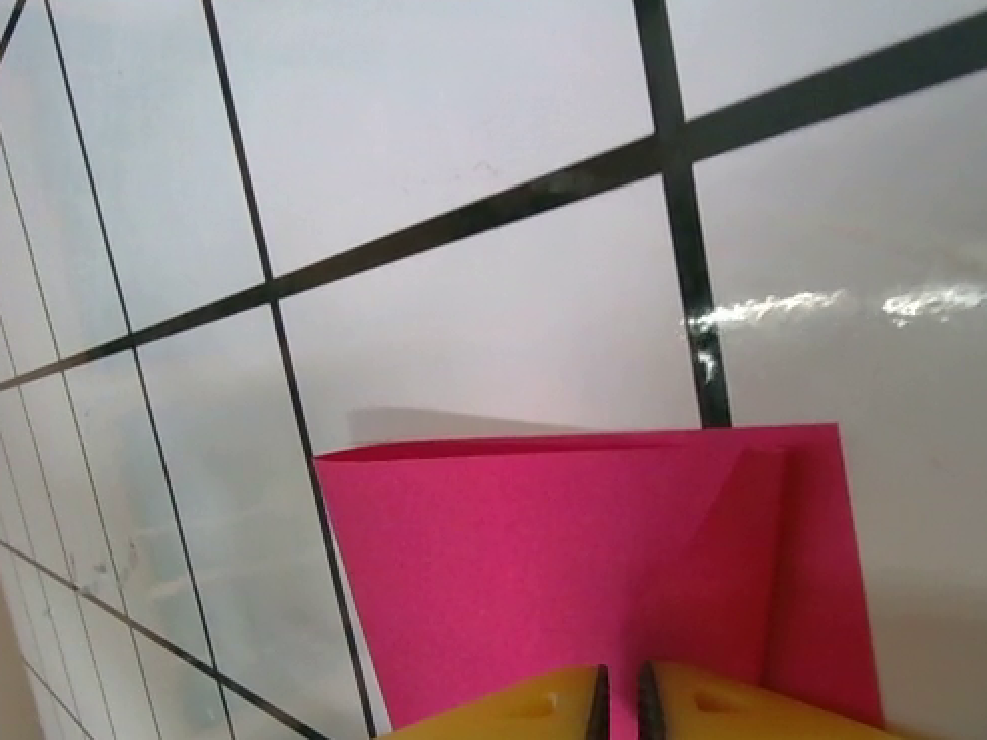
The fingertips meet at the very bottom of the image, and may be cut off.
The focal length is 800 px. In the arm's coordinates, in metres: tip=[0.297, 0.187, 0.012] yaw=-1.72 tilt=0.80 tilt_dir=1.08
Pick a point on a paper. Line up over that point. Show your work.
Paper: at (512, 558)
Where the gripper would land: (642, 695)
Error right in the image ≈ -0.022 m
Error up in the image ≈ 0.013 m
Image right, in the arm's axes = (cos(yaw), sin(yaw)) = (cos(-1.72), sin(-1.72)) = (-0.149, -0.989)
Image up, in the arm's axes = (-sin(yaw), cos(yaw)) = (0.989, -0.149)
Move = error right * image right + error up * image up = -0.022 * (-0.149, -0.989) + 0.013 * (0.989, -0.149) = (0.016, 0.020) m
New position = tip + move = (0.297, 0.187) + (0.016, 0.020) = (0.313, 0.207) m
Length of the move = sqrt(0.016^2 + 0.020^2) = 0.026 m
Lined up to begin with (within 0.02 m)? 0.026 >= 0.02, so no
